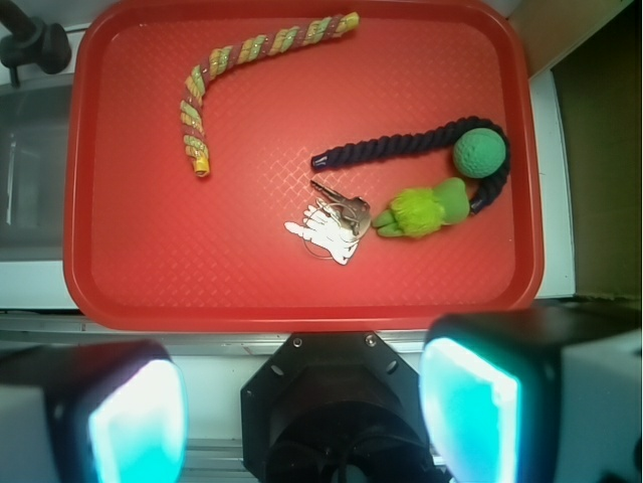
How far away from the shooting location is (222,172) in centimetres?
28.7

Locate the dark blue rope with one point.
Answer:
(402, 144)

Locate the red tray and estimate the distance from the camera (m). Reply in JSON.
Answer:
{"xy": [101, 292], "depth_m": 0.278}

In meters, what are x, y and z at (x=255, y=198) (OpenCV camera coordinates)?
(-0.043, -0.041, 0.286)

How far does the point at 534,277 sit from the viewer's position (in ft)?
0.893

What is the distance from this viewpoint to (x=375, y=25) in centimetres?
29.8

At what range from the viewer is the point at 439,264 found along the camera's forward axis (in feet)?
0.938

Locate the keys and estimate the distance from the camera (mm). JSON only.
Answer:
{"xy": [330, 226], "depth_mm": 284}

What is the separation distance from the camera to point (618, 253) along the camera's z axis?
0.253m

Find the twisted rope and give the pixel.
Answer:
(238, 52)

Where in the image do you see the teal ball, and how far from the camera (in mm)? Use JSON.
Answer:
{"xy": [478, 152], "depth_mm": 254}

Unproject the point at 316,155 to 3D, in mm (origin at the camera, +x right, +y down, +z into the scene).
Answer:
(10, -79, 289)

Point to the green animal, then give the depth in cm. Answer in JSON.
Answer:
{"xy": [422, 208], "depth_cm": 25.5}

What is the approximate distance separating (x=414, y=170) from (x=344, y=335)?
154 millimetres

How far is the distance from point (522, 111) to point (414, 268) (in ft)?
0.571

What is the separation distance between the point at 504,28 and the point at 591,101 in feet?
0.337

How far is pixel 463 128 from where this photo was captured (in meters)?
0.274

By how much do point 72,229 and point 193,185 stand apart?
10.6 cm

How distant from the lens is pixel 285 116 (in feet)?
0.953

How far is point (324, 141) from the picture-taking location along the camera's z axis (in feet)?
0.951
